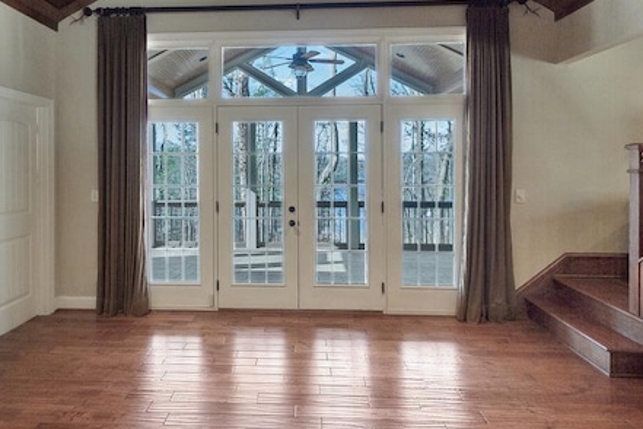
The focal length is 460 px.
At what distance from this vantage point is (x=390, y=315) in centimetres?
481

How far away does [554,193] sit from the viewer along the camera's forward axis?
482 centimetres

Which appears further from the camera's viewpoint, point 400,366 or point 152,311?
point 152,311

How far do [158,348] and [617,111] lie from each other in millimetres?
4804

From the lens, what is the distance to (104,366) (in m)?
3.42

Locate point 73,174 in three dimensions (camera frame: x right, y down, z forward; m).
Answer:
(-2.59, -0.42, 4.59)

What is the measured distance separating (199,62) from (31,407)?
11.1ft

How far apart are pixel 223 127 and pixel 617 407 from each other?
380 cm

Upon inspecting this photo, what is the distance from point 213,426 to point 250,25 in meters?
3.63

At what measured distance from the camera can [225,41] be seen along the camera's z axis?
15.0 ft

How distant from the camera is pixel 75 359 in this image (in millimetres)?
3528

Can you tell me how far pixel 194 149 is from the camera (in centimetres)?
470

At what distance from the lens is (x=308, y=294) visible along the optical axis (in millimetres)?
4853

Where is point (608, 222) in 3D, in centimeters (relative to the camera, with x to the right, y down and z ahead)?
(277, 6, 486)

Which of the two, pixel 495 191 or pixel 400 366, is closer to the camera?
pixel 400 366

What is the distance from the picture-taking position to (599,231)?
487 centimetres

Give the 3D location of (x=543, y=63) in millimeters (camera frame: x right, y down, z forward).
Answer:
(2156, -1495, 4689)

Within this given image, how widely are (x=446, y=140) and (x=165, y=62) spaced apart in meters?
3.02

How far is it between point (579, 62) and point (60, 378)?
5.30 meters

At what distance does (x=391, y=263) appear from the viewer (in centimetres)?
485
